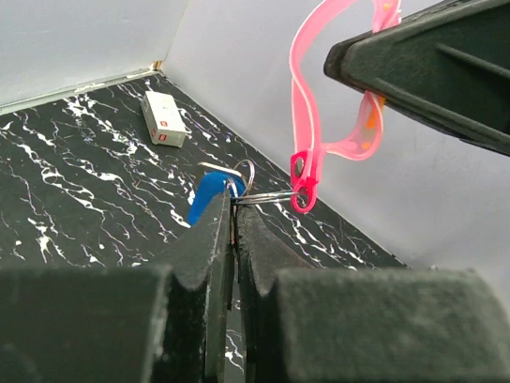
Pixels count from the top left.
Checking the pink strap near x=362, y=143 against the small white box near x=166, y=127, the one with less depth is the pink strap.
